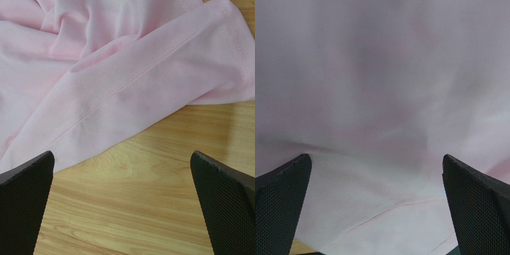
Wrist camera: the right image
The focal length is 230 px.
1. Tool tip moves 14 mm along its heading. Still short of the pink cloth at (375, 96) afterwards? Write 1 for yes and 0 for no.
1
